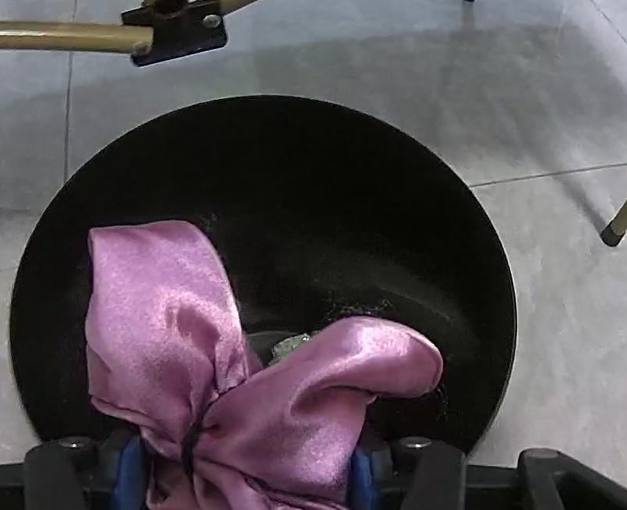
(1) Has the round black bin at (406,222) got more than 0.6 meters of space between it and the camera?
1. Yes
2. No
Solution: 2. No
(2) What depth would a depth sensor at the camera report for the crumpled pink satin cloth at (243,378)?
1. 0.25 meters
2. 0.51 meters
3. 0.12 meters
Solution: 3. 0.12 meters
(3) The spot at pixel (305,453) — depth?
1. 0.05 meters
2. 0.08 meters
3. 0.11 meters
Solution: 3. 0.11 meters
